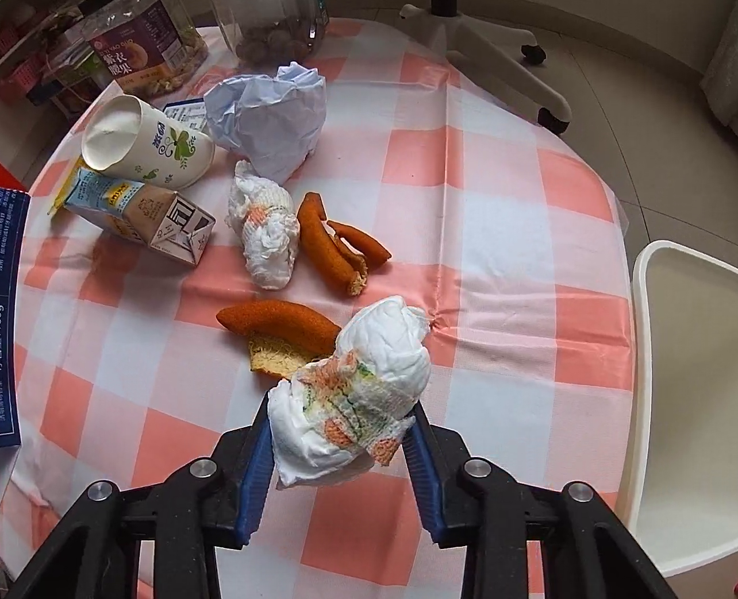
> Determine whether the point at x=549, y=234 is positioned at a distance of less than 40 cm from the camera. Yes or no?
yes
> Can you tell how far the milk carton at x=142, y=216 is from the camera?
16.2 cm
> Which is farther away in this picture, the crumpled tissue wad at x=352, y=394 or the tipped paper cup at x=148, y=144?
the tipped paper cup
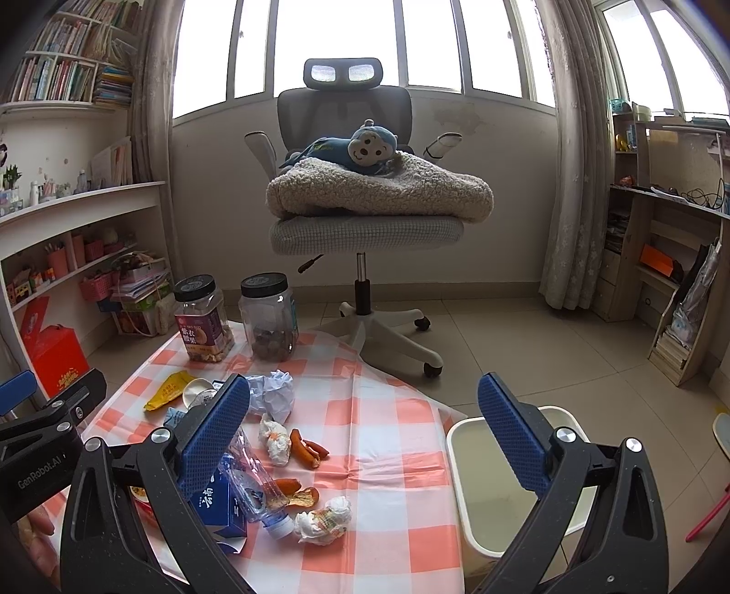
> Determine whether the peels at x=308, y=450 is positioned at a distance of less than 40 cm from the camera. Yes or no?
yes
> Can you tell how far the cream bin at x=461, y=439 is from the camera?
35.9 cm
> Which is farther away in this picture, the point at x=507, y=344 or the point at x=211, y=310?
the point at x=507, y=344
